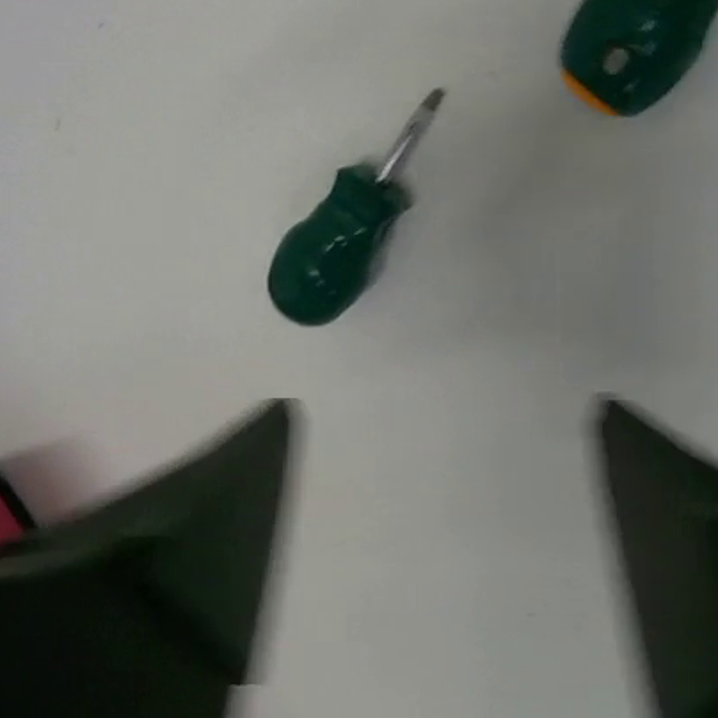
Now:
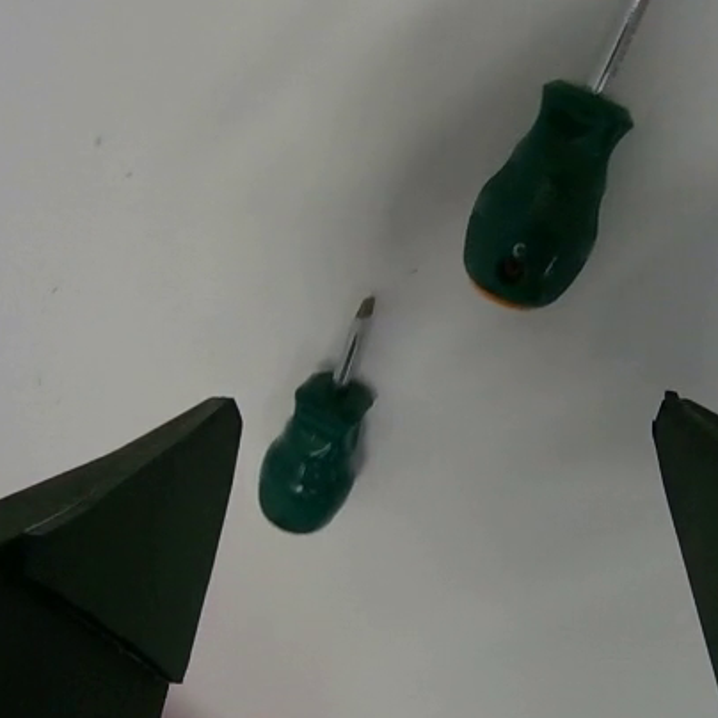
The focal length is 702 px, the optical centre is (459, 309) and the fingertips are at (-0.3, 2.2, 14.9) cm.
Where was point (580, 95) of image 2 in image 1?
out of view
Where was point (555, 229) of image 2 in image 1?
[666, 29]
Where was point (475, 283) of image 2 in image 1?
[567, 74]
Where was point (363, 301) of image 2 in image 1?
[431, 92]
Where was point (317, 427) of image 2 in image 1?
[352, 207]
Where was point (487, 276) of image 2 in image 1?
[587, 64]
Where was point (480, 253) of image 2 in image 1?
[586, 36]
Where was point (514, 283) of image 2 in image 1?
[610, 79]
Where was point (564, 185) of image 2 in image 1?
out of view
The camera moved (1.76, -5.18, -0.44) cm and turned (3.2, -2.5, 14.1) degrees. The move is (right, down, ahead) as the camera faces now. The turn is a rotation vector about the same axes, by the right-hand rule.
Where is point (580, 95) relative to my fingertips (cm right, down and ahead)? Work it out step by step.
Same point in image 1: out of view, so can't triangulate
Estimated depth ~ 17.5 cm
Right of the camera = (x - centre x) * depth / focal length = (580 - 459) * 17.5 / 702 = 3.0 cm
Down from the camera = (y - centre y) * depth / focal length = (95 - 309) * 17.5 / 702 = -5.3 cm
Offset = (right, down, depth) - fingertips = (3.0, -5.3, 17.5) - (-0.3, 2.2, 14.9) = (3.3, -7.5, 2.6) cm
Between the fingers? no
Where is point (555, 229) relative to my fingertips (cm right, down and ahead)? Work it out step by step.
Same point in image 1: (666, 29)
Lens distortion: small
With the camera's turn undone = (666, 29) rotated by (-3.2, 2.5, -14.1) degrees = (625, 25)
Shift in y = 25 - 229 = -204 px
Pixels from centre = 25 - 309 = -284 px
Depth = (focal length * move down - pixels from centre * move ahead) / shift = (702 * (-5.18) - (-284) * (-0.44)) / (-204) = (-3636.36 - 124.96) / (-204) = -3761.32 / (-204) = 18.4 cm
Right of the camera = (x - centre x) * depth / focal length = (555 - 459) * 18.4 / 702 = 2.5 cm
Down from the camera = (y - centre y) * depth / focal length = (229 - 309) * 18.4 / 702 = -2.1 cm
Offset = (right, down, depth) - fingertips = (2.5, -2.1, 18.4) - (-0.3, 2.2, 14.9) = (2.8, -4.3, 3.5) cm
Between the fingers? no
